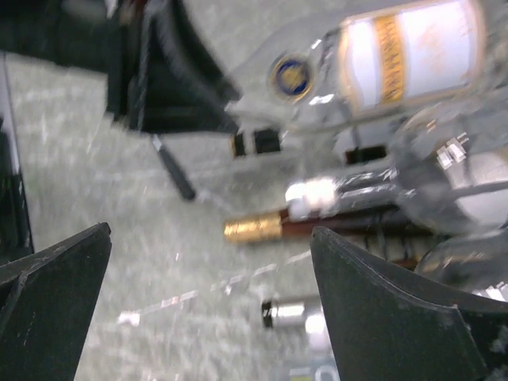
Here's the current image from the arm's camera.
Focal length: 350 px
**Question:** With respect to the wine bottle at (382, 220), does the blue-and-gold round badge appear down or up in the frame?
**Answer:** Up.

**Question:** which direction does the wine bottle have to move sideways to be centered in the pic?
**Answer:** Left.

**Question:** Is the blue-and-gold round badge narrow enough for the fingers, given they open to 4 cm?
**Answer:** Yep.

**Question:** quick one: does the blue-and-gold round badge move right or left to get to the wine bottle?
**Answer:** Right.

